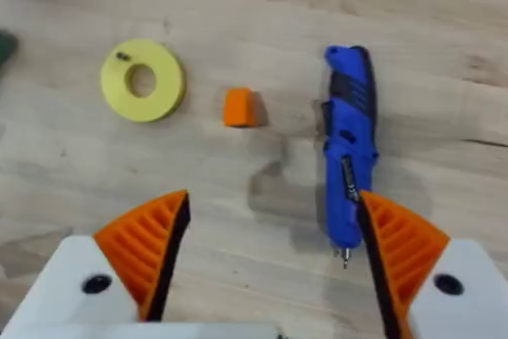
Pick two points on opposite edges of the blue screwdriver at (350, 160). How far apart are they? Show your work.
Real size ≈ 20.2 cm
Opposite edges: (348, 47), (352, 248)
Apparent size = √((352 - 348)² + (248 - 47)²) = 201 px
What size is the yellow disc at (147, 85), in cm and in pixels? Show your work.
Real size ≈ 8.7 cm
Opposite edges: (113, 51), (172, 110)
Apparent size = √((172 - 113)² + (110 - 51)²) = 83 px
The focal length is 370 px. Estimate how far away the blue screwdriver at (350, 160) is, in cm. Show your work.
Depth = focal length × real size / apparent size = 370 × 20.2 / 201 = 37.2 cm
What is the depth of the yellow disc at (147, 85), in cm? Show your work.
Depth = focal length × real size / apparent size = 370 × 8.7 / 83 = 38.8 cm
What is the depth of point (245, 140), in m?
0.420
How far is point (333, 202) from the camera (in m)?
0.382
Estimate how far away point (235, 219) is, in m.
0.431
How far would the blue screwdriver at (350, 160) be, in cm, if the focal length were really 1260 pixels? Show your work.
Depth = focal length × real size / apparent size = 1260 × 20.2 / 201 = 126.6 cm
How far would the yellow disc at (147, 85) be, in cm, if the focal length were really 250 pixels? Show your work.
Depth = focal length × real size / apparent size = 250 × 8.7 / 83 = 26.2 cm
